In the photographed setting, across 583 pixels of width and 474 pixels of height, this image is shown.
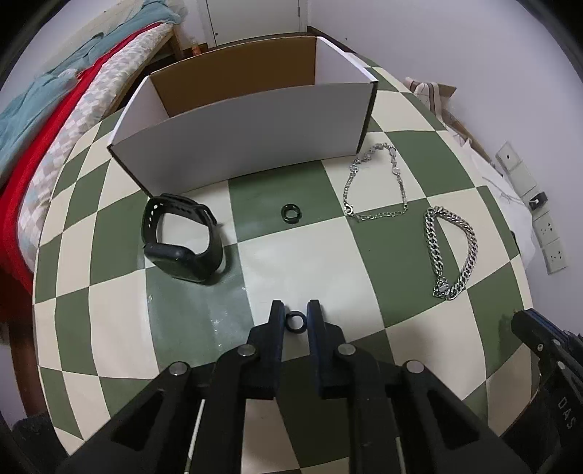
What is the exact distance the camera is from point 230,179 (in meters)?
0.168

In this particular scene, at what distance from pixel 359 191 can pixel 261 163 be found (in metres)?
0.077

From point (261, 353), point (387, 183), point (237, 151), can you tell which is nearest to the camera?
point (261, 353)

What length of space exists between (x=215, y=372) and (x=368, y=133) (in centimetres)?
21.6

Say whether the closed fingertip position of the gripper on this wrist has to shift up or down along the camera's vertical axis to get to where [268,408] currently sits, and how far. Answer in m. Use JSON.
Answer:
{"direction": "down", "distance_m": 0.062}

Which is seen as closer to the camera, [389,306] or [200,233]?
[389,306]

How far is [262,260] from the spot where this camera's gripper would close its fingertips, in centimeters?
3.6

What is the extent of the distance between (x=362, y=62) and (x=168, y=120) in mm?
331

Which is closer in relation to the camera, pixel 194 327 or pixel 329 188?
pixel 194 327

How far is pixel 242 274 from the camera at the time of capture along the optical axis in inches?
5.53

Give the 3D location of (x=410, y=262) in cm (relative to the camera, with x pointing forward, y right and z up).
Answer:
(14.1, 8.1, -1.0)

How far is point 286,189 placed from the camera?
0.533 feet

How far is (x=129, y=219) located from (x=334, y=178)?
180 millimetres

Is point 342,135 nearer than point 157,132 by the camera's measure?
No

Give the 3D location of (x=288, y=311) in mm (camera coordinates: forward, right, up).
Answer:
(132, -3, -38)

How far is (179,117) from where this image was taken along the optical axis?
0.103m

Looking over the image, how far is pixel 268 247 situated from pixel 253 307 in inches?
1.59

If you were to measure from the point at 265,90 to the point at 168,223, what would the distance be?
17.6 centimetres

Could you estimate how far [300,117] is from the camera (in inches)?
4.99

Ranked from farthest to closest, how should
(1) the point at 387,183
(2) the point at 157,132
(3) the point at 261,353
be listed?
1. (1) the point at 387,183
2. (2) the point at 157,132
3. (3) the point at 261,353

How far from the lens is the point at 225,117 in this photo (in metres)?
0.114

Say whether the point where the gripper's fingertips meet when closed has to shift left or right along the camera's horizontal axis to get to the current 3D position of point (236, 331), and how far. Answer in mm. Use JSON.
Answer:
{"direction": "left", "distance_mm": 35}

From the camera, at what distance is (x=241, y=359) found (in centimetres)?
6.8

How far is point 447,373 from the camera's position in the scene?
0.111 m

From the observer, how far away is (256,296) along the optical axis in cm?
13.5

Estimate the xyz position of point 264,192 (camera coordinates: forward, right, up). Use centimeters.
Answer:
(16.2, -2.2, 4.1)

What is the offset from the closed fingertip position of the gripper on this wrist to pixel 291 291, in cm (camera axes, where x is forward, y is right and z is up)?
(0.6, -0.1, 0.8)
